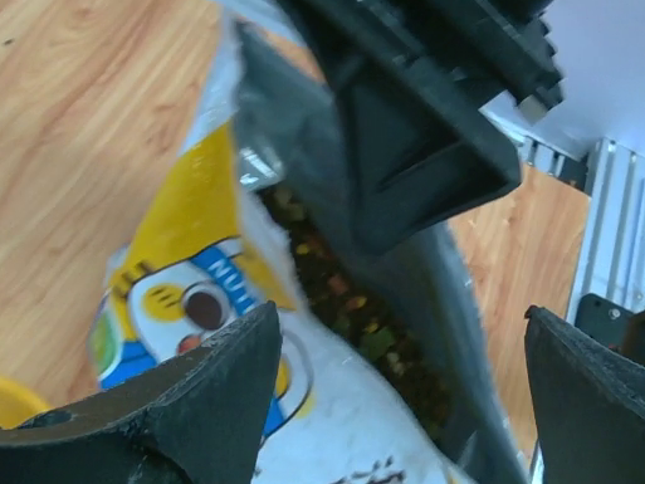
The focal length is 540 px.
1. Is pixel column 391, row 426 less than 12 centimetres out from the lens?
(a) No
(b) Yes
(a) No
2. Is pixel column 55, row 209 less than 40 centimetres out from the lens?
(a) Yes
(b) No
(b) No
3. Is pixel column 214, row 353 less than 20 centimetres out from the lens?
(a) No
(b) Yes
(b) Yes
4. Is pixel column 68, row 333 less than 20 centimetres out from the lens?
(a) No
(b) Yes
(a) No
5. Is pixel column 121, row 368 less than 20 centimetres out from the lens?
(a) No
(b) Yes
(a) No
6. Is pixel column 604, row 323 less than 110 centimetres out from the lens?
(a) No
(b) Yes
(b) Yes
